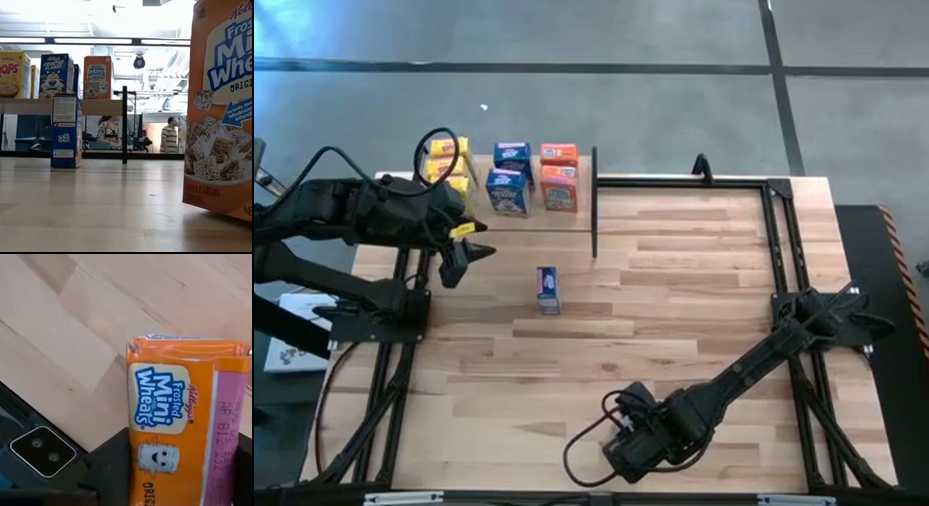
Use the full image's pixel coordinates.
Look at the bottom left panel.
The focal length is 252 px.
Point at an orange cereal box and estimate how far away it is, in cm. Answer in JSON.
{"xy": [182, 432], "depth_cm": 8.5}
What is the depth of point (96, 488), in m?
0.06
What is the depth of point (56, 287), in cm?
21.2
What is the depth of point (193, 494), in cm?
9.0
